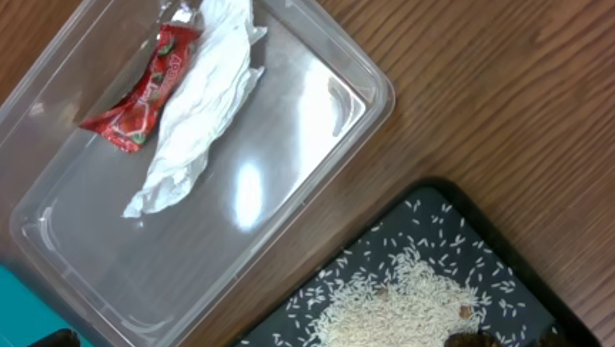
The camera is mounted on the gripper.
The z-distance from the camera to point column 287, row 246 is 0.386 metres.
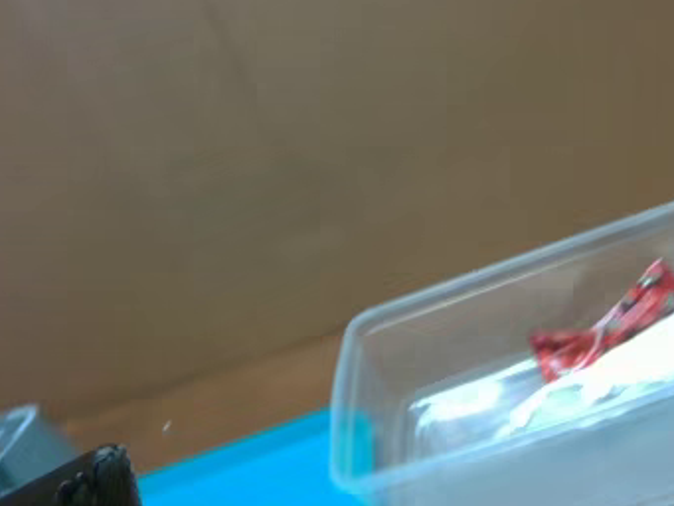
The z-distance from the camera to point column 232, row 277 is 0.731 metres.
